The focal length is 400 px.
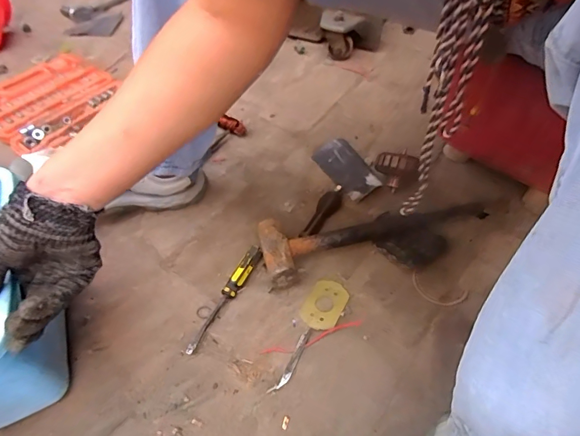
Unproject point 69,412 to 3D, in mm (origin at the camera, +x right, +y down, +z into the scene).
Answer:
(-253, 222, 459)

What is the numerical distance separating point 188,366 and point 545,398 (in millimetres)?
382

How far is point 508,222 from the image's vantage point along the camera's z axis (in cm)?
60.2

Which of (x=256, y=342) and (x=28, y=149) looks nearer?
(x=256, y=342)

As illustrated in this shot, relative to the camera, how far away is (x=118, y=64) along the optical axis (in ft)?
2.95

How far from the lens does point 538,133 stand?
19.93 inches

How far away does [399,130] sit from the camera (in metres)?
0.75

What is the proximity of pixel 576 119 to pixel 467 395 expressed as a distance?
20.3cm

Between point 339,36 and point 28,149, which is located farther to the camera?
point 339,36

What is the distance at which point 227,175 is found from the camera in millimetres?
689

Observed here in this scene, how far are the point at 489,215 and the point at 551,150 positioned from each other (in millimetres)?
141

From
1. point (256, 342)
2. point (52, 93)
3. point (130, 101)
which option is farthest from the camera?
point (52, 93)

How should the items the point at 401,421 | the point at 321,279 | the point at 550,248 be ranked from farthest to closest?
the point at 321,279
the point at 401,421
the point at 550,248

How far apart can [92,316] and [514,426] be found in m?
0.49

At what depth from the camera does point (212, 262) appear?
22.76 inches

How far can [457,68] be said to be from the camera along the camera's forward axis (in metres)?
0.25

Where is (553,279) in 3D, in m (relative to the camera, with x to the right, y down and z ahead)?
(0.133, 0.031, 0.203)

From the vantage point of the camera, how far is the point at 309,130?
2.487 feet

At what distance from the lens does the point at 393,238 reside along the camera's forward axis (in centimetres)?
57.2

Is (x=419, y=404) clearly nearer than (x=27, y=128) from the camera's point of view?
Yes

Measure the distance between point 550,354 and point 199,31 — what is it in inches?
12.86

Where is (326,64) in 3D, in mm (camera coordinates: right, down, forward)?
(81, -342, 895)

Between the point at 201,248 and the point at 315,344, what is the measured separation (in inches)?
8.75
